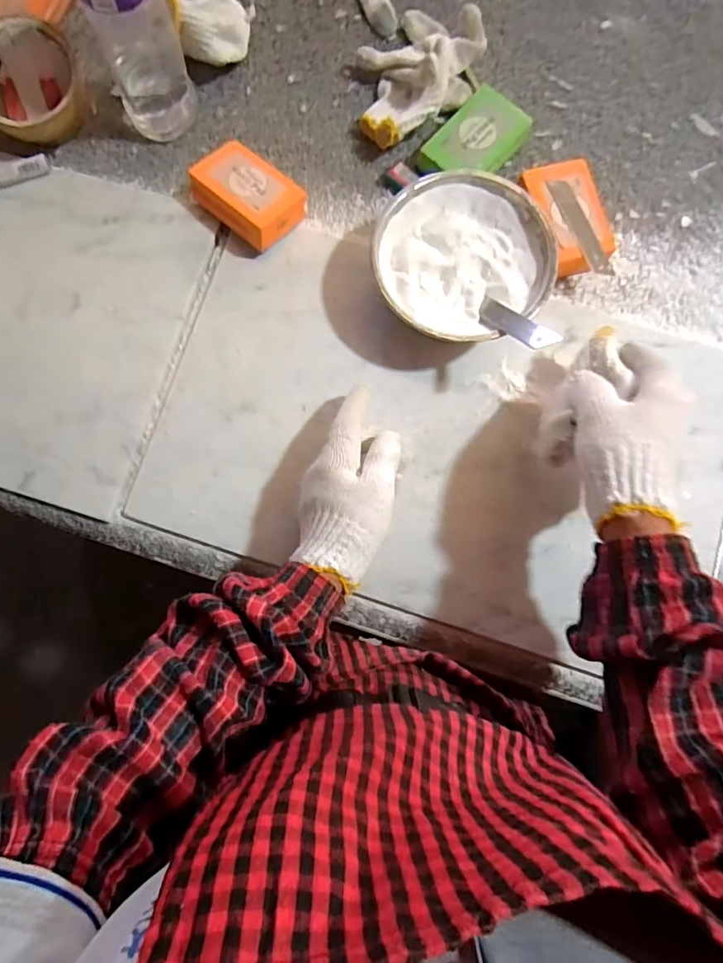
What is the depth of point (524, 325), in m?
0.408
